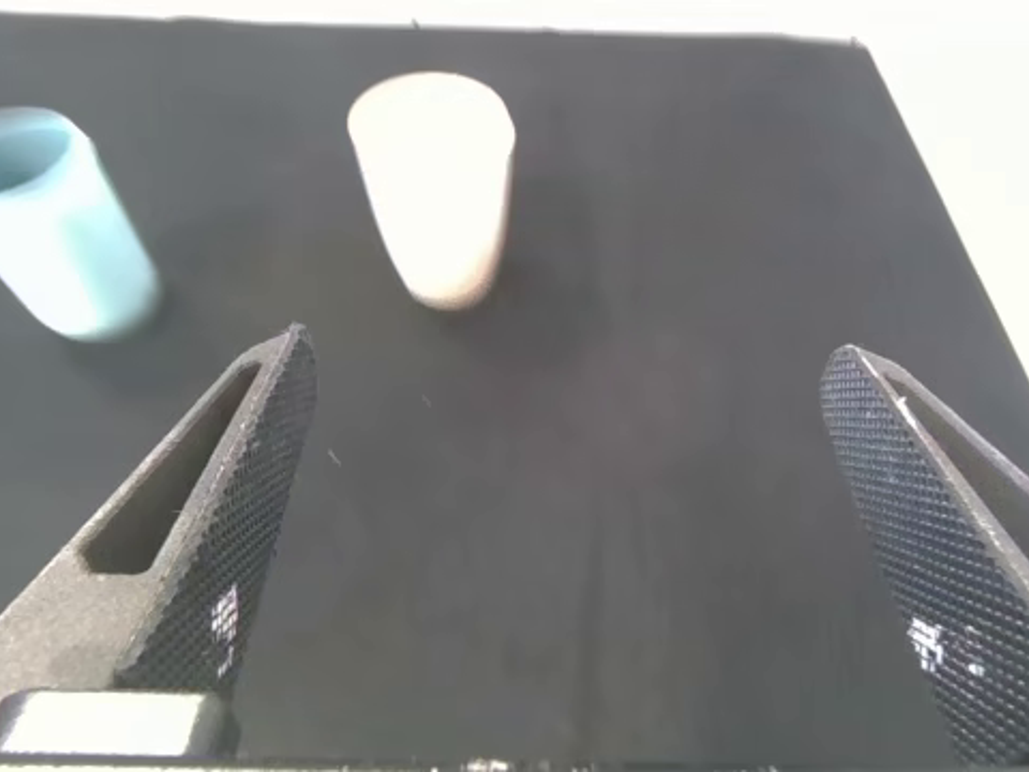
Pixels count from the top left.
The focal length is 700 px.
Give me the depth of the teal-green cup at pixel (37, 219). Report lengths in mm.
329 millimeters
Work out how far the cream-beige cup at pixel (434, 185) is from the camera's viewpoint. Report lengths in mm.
339 millimeters
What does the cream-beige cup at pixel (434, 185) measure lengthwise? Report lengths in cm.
12.6 centimeters
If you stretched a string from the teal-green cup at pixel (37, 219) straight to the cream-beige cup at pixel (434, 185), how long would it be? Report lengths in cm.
19.0 centimeters
